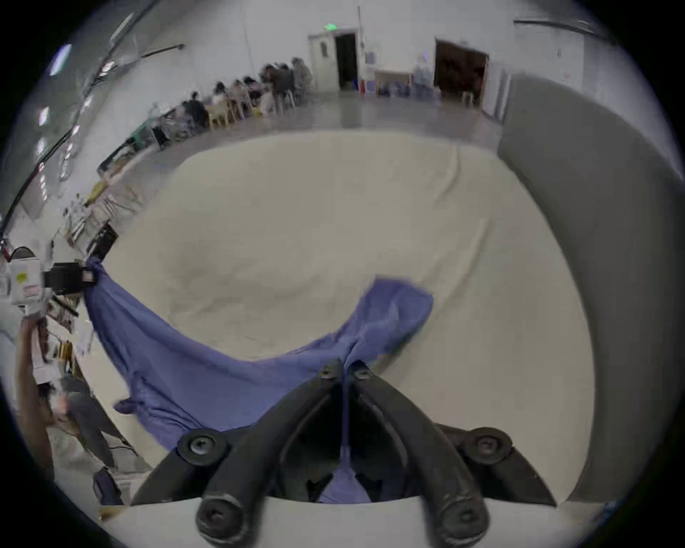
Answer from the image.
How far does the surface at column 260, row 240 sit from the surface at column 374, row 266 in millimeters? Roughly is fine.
286mm
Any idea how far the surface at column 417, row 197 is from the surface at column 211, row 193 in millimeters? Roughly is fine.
754mm
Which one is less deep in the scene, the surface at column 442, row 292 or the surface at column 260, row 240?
the surface at column 442, row 292
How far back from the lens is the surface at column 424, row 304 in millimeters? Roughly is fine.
353mm
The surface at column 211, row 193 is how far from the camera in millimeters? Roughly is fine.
657mm
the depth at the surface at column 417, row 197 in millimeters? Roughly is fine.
535mm
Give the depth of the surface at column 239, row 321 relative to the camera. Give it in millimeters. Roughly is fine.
365mm
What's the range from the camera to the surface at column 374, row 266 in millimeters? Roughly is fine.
415mm
